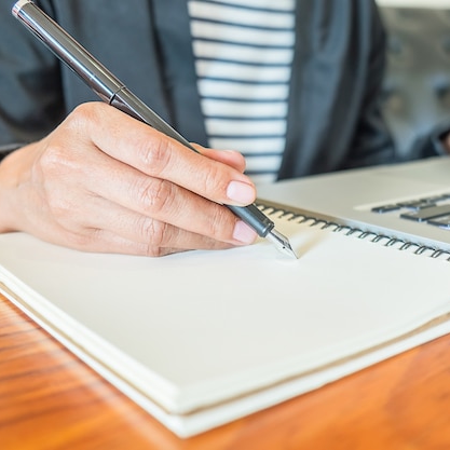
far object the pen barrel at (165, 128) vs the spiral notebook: the pen barrel
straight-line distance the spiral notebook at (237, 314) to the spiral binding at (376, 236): 10.4 cm
